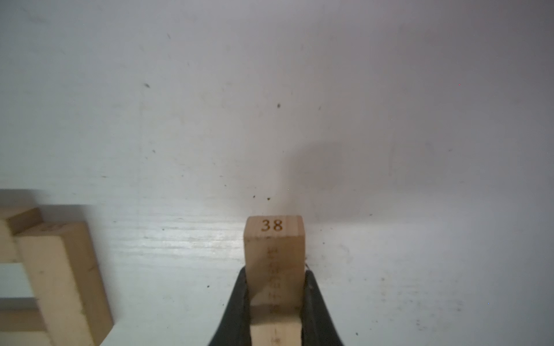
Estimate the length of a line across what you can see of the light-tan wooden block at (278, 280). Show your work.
True span ≈ 2.3 cm
Edges: (246, 281), (304, 280)
Apparent span = sqrt((304 - 246)^2 + (281 - 280)^2) = 58 px
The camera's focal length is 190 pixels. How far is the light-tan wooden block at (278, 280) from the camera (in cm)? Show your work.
Distance = focal length * true span / apparent span = 190 * 2.3 / 58 = 7.5 cm
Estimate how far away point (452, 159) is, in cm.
11.2
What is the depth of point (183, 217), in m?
0.114
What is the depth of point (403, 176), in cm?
11.4
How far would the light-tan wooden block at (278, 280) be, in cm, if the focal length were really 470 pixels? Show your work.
Distance = focal length * true span / apparent span = 470 * 2.3 / 58 = 18.6 cm
